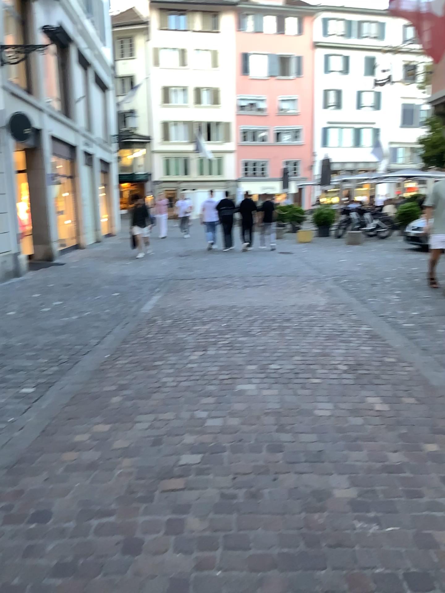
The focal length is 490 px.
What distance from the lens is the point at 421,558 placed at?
5.81 feet

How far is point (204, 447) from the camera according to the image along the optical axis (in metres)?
2.62

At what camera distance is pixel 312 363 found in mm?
3916

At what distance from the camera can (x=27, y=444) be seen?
2793 millimetres

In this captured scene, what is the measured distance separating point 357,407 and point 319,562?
1438 mm

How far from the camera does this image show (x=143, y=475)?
2367 millimetres

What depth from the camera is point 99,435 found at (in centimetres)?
284

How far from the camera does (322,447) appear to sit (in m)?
2.57

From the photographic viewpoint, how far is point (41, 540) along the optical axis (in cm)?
193

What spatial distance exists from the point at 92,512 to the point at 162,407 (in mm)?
1101

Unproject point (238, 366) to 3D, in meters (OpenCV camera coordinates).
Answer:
(0.14, 0.60, 3.92)

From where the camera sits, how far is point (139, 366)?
404 cm

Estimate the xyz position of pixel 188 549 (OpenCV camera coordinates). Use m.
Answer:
(-0.13, 0.96, 1.84)

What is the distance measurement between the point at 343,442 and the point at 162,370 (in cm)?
170

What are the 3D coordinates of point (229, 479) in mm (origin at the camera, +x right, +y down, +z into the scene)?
(37, 883, 2299)

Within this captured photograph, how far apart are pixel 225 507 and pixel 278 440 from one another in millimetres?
660

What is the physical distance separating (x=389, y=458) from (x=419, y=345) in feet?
7.16
